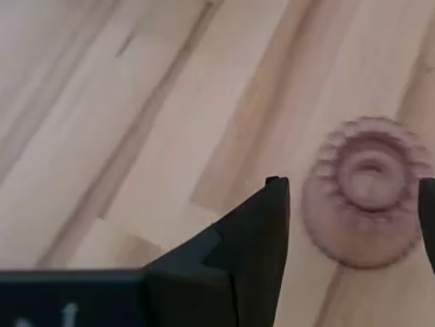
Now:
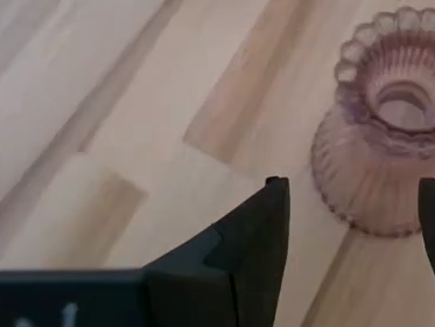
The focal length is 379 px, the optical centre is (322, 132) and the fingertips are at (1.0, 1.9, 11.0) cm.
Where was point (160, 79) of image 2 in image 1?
[165, 148]
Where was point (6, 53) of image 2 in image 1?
[28, 128]
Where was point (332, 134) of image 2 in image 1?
[318, 187]
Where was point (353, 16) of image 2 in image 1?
[327, 82]
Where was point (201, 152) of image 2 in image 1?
[207, 210]
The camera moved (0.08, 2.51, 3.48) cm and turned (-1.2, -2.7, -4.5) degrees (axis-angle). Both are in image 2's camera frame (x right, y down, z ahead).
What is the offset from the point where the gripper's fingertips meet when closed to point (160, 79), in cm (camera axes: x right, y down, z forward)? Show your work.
In image 1: (165, 148)
Lens distortion: small
Without the rotation = (165, 148) rotated by (1.2, 2.7, 4.5) degrees = (185, 128)
Shift in y = 128 - 79 = 49 px
Pixels from centre = 128 - 132 = -4 px
Depth = (focal length × move down - pixels from centre × move ahead) / shift = (379 × 2.51 - (-4) × 3.48) / 49 = (951.29 - (-13.92)) / 49 = 965.21 / 49 = 19.7 cm
Right of the camera = (x - centre x) × depth / focal length = (160 - 322) × 19.7 / 379 = -8.4 cm
Down from the camera = (y - centre y) × depth / focal length = (79 - 132) × 19.7 / 379 = -2.8 cm
From the fingertips = (right, down, depth) - fingertips = (-8.4, -2.8, 19.7) - (1.0, 1.9, 11.0) = (-9.4, -4.7, 8.7) cm
Between the fingers? no
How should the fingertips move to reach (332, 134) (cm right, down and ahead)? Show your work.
In image 1: (318, 187)
Lens distortion: small
Without the rotation = (318, 187) rotated by (1.2, 2.7, 4.5) degrees = (332, 179)
Shift in y = 179 - 134 = 45 px
Pixels from centre = 179 - 132 = 47 px
Depth = (focal length × move down - pixels from centre × move ahead) / shift = (379 × 2.51 - 47 × 3.48) / 45 = (951.29 - 163.56) / 45 = 787.73 / 45 = 17.5 cm
Right of the camera = (x - centre x) × depth / focal length = (332 - 322) × 17.5 / 379 = 0.5 cm
Down from the camera = (y - centre y) × depth / focal length = (134 - 132) × 17.5 / 379 = 0.1 cm
From the fingertips = (right, down, depth) - fingertips = (0.5, 0.1, 17.5) - (1.0, 1.9, 11.0) = (-0.5, -1.8, 6.5) cm
Between the fingers? no
